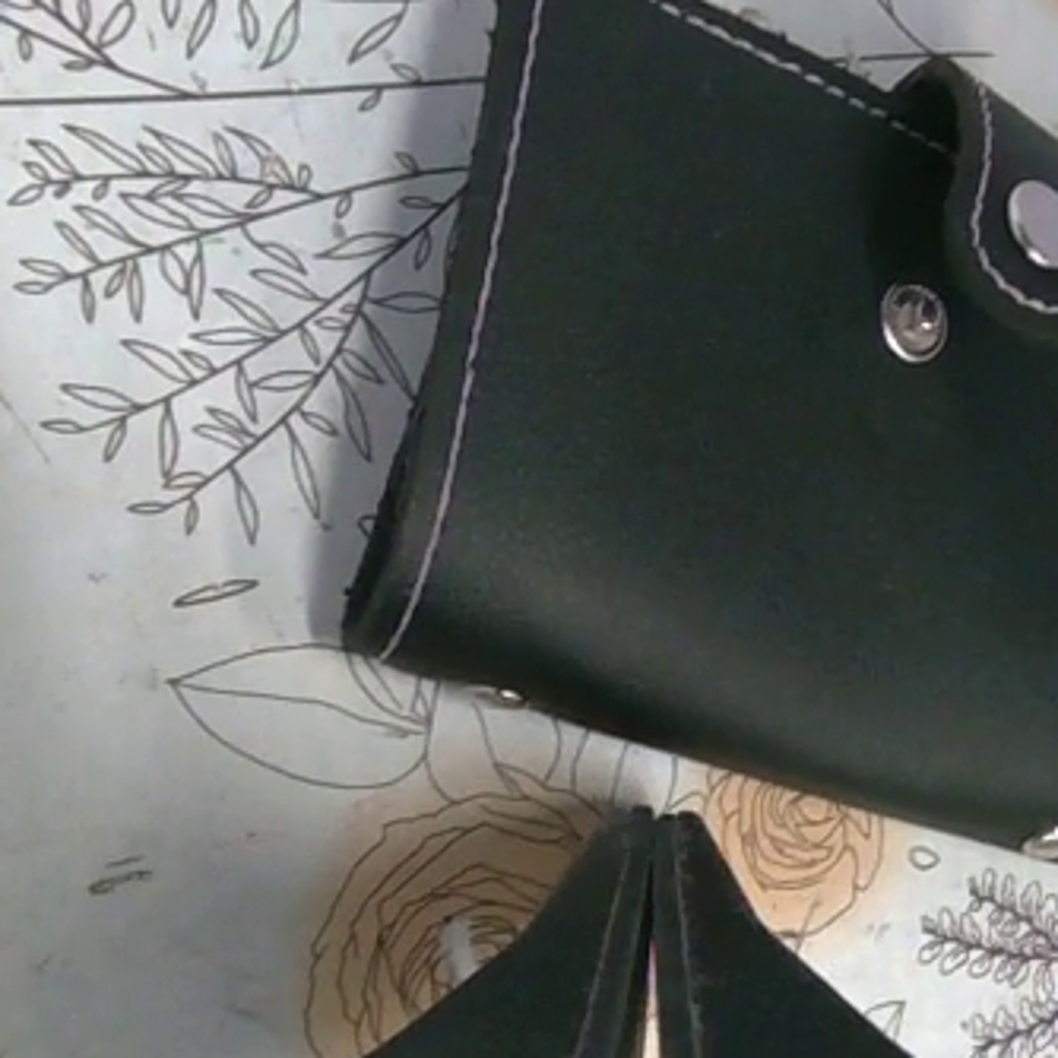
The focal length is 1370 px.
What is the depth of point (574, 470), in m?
0.129
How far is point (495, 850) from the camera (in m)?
0.145
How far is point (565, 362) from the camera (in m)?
0.129
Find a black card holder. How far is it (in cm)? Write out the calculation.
Location: (793, 527)
Edges: (733, 768), (940, 63)
Size in the image = √((940 − 733)² + (768 − 63)²) = 735 px
Real size ≈ 8.1 cm
Depth = focal length × real size ÷ size in the image = 1370 × 8.1 ÷ 735 = 15.1 cm
